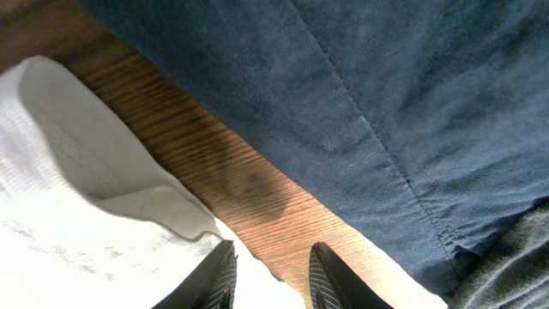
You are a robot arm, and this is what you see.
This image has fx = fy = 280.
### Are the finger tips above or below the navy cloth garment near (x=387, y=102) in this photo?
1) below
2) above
1

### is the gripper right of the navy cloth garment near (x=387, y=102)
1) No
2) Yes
1

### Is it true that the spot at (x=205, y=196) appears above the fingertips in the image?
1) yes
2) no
1

